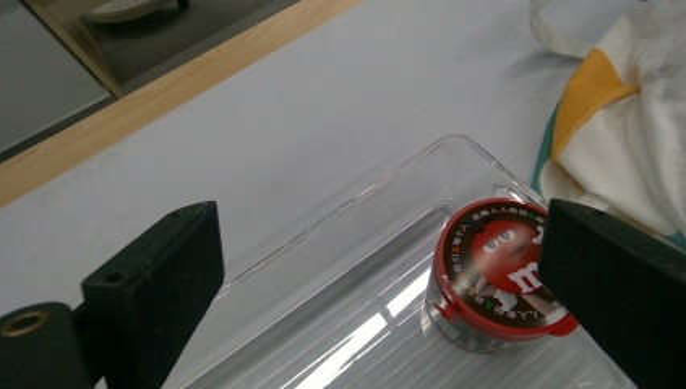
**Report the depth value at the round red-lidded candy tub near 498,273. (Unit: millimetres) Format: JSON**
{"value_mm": 154}

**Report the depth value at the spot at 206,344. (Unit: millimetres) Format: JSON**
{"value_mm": 234}

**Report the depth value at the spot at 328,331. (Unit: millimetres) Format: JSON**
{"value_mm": 227}

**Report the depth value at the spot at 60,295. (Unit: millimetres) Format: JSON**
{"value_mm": 272}

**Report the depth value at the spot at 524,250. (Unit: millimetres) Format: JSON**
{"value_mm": 157}

